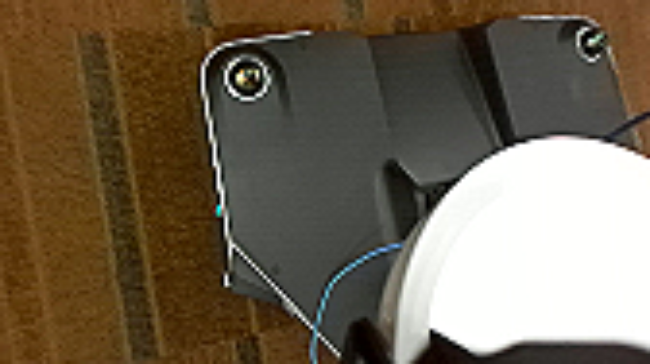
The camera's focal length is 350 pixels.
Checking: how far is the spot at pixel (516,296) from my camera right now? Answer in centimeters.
13.4
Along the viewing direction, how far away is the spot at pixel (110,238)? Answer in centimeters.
64.3
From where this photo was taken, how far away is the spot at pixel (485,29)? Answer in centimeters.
51.9
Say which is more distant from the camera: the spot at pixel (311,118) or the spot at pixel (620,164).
spot at pixel (311,118)
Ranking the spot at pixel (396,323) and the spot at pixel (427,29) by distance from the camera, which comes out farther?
spot at pixel (427,29)
